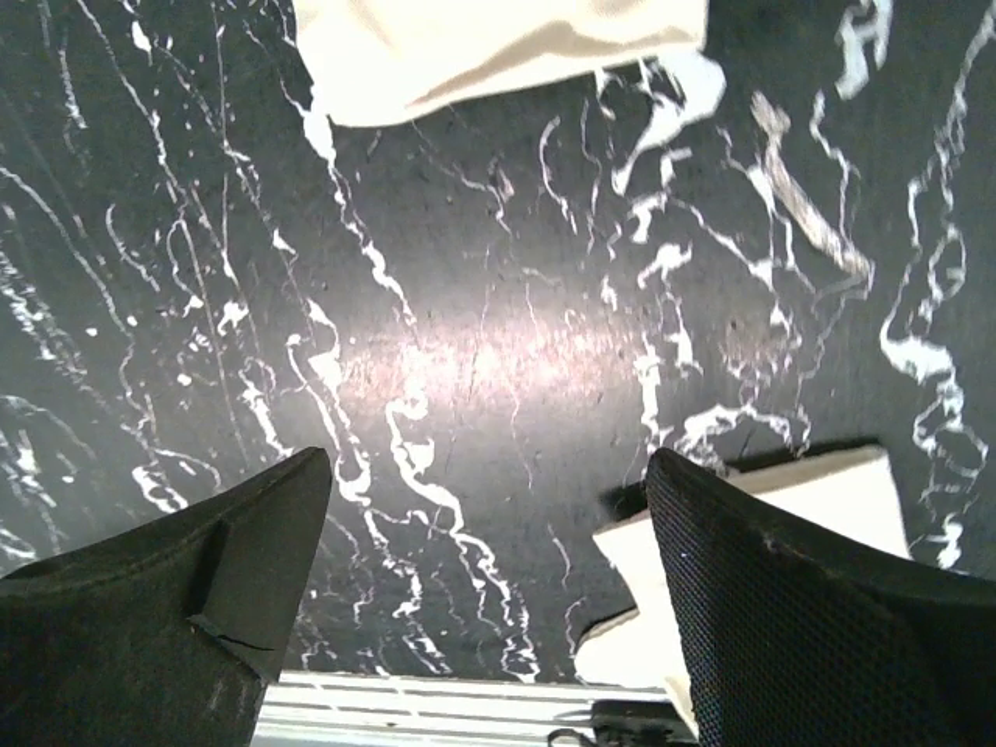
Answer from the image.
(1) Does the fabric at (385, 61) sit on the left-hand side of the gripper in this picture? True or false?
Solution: true
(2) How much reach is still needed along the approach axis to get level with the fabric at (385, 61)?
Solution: 120 millimetres
